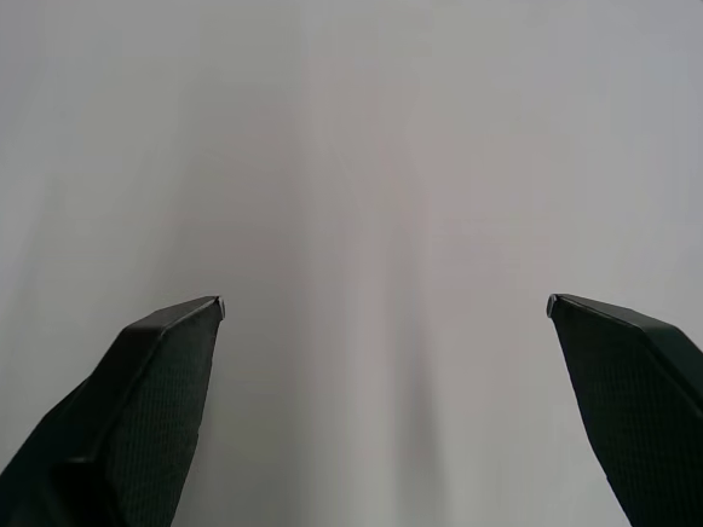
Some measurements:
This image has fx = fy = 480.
(1) Which would the camera see as farther away: pixel <419, 444> or pixel <649, 426>?
Solution: pixel <419, 444>
(2) How long would a straight line from pixel <166, 502> to pixel <143, 253> be?
Solution: 125mm
(3) What's the camera depth reading for pixel <149, 384>?
Solution: 66mm
(4) Depth order question: does pixel <143, 253> come after pixel <166, 502> going away from the camera? (yes/no)
Solution: yes
(5) I want to know how far pixel <131, 404> is from the camera.
Solution: 61mm
(6) the camera and pixel <669, 490> less than 100mm apart? (yes/no)
Solution: yes
